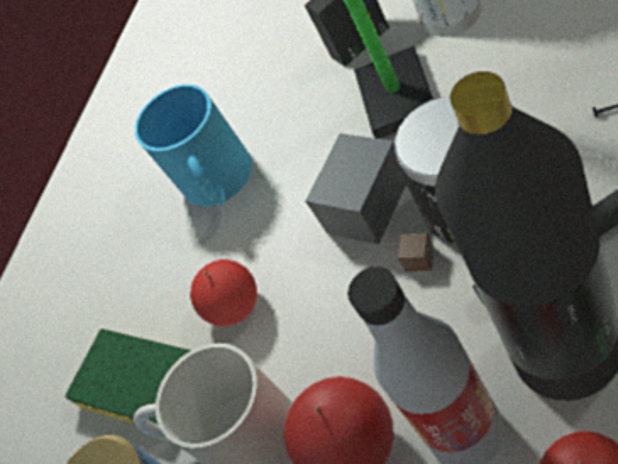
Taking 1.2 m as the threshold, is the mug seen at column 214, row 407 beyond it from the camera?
No.

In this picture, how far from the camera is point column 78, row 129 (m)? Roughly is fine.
Approx. 1.08 m.

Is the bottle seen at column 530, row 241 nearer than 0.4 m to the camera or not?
No.

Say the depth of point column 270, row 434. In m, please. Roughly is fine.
Approx. 0.73 m.

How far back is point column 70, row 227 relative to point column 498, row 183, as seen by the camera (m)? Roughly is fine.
Approx. 0.50 m.

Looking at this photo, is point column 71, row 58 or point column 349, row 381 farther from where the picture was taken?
Point column 71, row 58.

